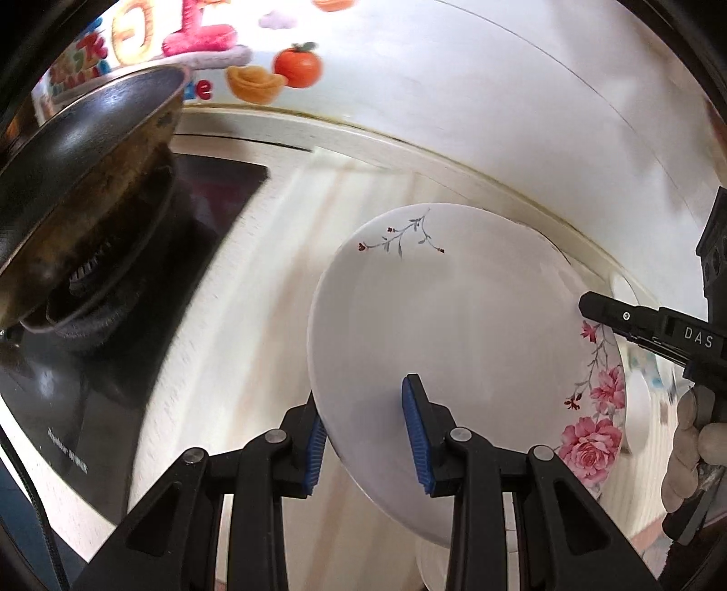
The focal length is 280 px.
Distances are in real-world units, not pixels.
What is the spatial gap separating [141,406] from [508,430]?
0.26 m

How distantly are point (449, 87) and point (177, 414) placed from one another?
14.98 inches

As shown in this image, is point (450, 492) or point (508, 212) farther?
point (508, 212)

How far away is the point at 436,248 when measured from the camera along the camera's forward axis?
0.16 metres

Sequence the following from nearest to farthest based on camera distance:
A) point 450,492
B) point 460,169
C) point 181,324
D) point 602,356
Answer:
point 450,492 < point 602,356 < point 181,324 < point 460,169

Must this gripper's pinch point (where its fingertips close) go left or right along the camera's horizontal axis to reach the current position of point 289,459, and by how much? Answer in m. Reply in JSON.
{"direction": "left", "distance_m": 0.022}

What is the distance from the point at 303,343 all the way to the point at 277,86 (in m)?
0.28

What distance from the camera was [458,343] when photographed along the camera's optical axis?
0.15m

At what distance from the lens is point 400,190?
0.988 feet

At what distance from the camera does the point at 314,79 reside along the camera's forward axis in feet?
0.73

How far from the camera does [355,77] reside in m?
0.22

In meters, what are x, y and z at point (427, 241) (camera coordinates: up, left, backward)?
(0.040, -0.036, -0.159)

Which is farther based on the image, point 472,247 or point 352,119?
point 352,119

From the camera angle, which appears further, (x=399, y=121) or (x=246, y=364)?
(x=399, y=121)

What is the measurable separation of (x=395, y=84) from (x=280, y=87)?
131mm

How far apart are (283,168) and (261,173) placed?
27 millimetres

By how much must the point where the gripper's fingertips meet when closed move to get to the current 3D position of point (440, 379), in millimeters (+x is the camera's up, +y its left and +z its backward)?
(-2, -39, -10)

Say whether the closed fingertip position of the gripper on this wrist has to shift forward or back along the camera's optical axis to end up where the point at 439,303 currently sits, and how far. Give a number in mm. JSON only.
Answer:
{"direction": "forward", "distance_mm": 24}

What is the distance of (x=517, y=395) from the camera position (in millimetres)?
144

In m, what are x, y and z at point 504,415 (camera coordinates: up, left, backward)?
(-0.061, -0.080, -0.140)

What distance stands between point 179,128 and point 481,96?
39.3cm

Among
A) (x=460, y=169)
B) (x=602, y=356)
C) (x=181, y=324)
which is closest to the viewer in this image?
(x=602, y=356)

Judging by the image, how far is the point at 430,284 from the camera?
15.5 centimetres

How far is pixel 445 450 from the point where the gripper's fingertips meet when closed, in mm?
63

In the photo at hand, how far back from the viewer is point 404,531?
0.538 feet

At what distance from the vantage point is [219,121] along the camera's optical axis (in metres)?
0.27

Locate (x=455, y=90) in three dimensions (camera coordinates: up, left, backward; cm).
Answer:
(22.4, -9.1, -21.0)
